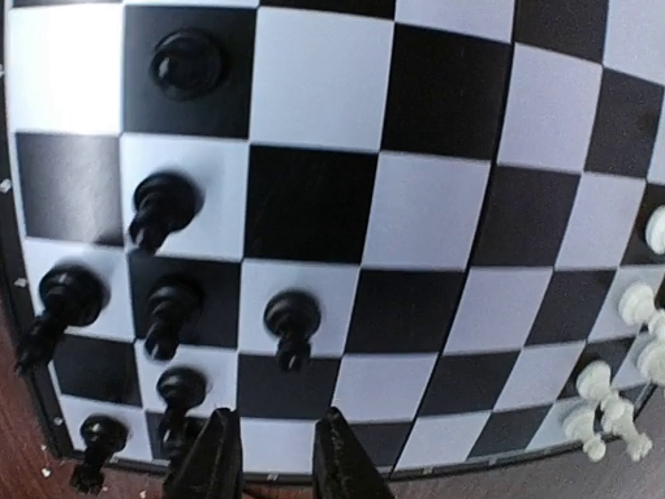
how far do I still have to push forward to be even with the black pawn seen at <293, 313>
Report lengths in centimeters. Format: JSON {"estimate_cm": 3.0}
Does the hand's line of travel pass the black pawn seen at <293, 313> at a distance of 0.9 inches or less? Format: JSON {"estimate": true}
